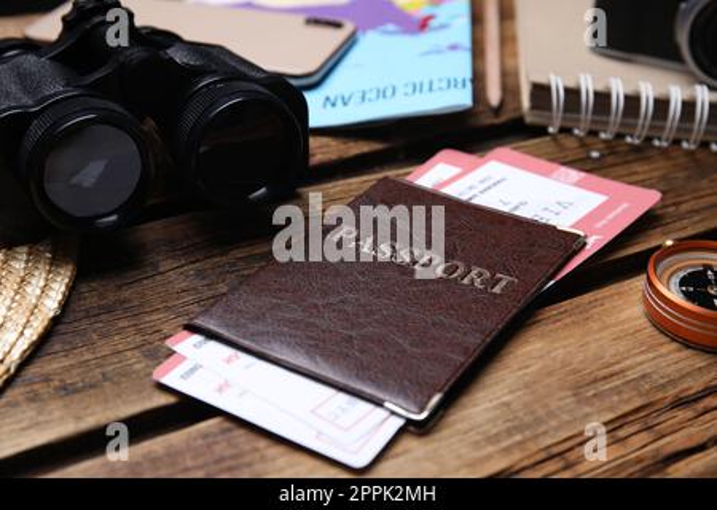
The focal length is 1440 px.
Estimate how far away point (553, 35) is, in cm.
79.6
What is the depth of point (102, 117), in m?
0.60
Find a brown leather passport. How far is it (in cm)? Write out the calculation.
Position in the image: (394, 303)
Edge pixels: (190, 325), (579, 249)
Size in the image = √((579 - 190)² + (325 - 249)²) = 396 px
Actual size ≈ 16.3 cm
Distance from the camera = focal length · actual size / size in the image = 1440 · 16.3 / 396 = 59.3 cm
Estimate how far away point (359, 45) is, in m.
0.81
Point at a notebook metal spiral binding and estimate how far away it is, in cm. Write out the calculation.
Position in the image: (642, 112)
Edge pixels: (552, 101), (708, 121)
Size in the image = √((708 - 552)² + (121 - 101)²) = 157 px
Actual size ≈ 8.0 cm
Distance from the camera = focal length · actual size / size in the image = 1440 · 8.0 / 157 = 73.4 cm
